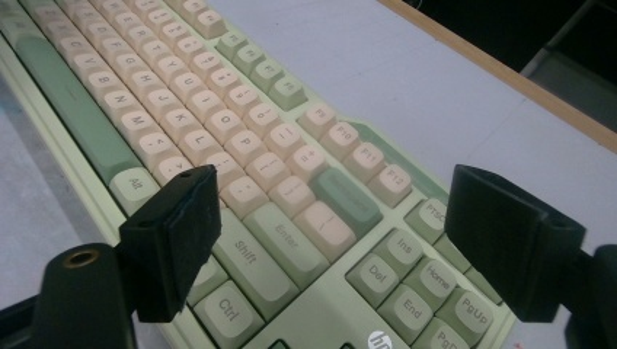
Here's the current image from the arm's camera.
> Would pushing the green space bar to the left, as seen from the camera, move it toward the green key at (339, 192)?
no
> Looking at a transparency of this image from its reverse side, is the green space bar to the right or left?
right
